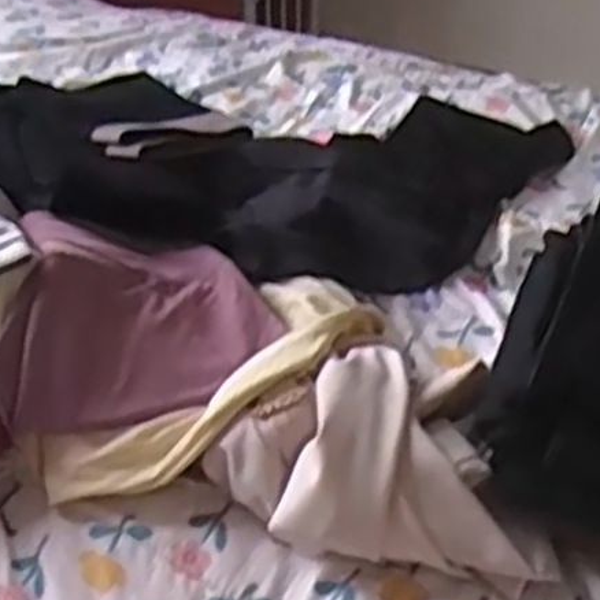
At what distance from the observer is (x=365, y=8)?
2349 mm

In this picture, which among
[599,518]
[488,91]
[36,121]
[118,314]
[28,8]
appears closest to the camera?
[599,518]

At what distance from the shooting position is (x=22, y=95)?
3.858 ft

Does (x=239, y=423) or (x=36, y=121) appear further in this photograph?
(x=36, y=121)

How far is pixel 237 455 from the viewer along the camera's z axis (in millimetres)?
713

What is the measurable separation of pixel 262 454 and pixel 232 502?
5.3cm

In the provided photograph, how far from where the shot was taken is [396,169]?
1.048 meters

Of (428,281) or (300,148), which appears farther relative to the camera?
(300,148)

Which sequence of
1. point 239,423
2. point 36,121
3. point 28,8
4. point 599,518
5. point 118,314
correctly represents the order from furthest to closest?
1. point 28,8
2. point 36,121
3. point 118,314
4. point 239,423
5. point 599,518

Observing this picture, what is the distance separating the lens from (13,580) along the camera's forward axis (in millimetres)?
692

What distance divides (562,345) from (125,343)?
0.322 m

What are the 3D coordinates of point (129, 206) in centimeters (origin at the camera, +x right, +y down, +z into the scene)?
(-15.9, -8.8, 95.8)

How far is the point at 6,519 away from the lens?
29.08 inches

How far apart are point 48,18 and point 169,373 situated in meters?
0.839

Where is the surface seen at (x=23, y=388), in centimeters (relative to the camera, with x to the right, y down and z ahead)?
(-19.9, 6.3, 74.2)

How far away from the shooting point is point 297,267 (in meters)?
0.903

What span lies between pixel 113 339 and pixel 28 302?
0.226ft

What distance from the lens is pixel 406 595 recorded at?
686 mm

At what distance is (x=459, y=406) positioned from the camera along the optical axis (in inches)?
28.56

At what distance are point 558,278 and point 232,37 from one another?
81.6 centimetres

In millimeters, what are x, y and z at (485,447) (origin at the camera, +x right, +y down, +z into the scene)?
(124, 98, 705)

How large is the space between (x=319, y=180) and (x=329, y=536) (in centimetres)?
44.1
